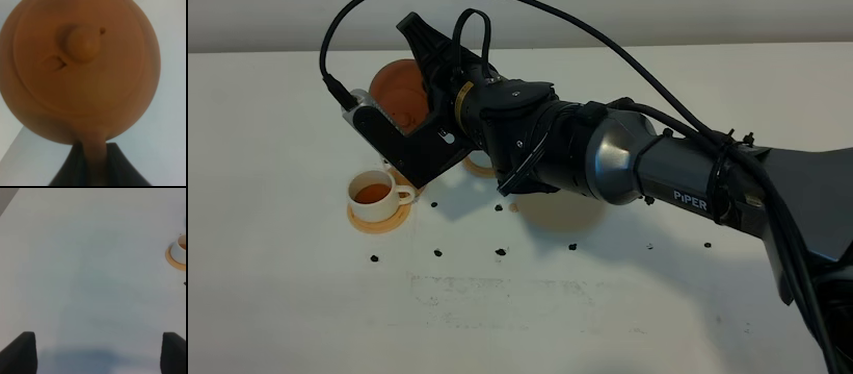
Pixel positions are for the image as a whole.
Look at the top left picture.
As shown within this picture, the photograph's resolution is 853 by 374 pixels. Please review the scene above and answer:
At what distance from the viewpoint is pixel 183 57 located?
1.346 feet

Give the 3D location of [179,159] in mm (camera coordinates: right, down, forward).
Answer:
(159, 123, 443)

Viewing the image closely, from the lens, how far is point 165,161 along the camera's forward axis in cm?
44.1

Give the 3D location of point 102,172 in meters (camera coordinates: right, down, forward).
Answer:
(0.004, 0.035, 0.104)

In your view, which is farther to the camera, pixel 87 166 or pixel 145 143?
pixel 145 143

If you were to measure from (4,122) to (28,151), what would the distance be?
0.358ft

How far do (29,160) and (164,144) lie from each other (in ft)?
0.808

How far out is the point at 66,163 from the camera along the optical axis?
9.6cm

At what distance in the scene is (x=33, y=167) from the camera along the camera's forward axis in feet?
1.398

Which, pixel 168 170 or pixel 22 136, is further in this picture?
pixel 168 170

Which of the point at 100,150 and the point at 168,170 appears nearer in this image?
the point at 100,150

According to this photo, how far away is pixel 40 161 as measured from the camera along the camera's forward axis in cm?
42.5

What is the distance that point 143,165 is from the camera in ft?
1.444

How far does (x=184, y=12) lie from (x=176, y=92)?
0.441ft

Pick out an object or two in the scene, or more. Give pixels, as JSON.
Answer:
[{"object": "round knob", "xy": [83, 41]}]

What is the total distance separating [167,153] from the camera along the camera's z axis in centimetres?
43.9

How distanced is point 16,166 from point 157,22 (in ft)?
1.130

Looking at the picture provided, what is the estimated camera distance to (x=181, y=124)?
43.2cm
